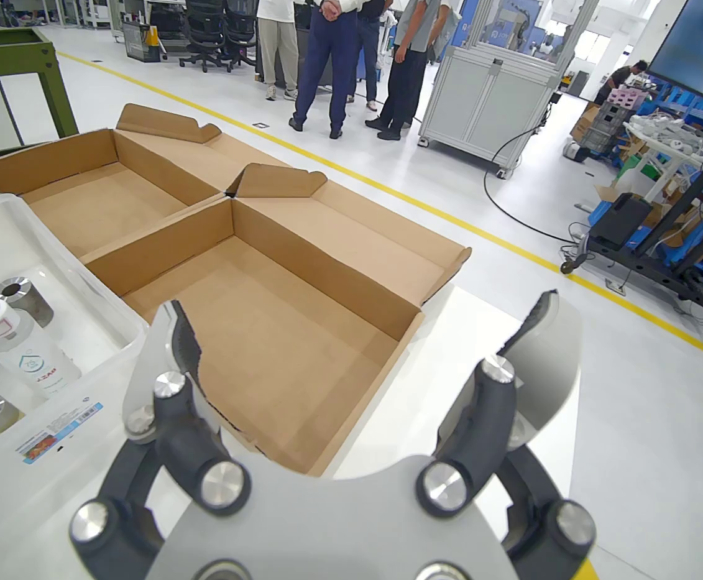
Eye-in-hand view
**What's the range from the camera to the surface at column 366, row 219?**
0.585 m.

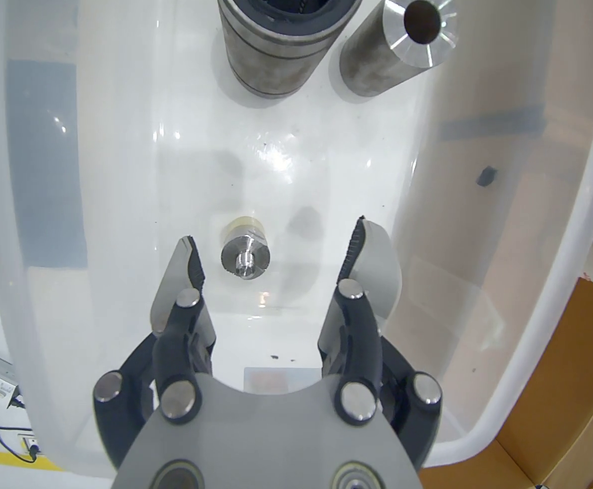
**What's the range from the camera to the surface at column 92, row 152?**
0.119 m.

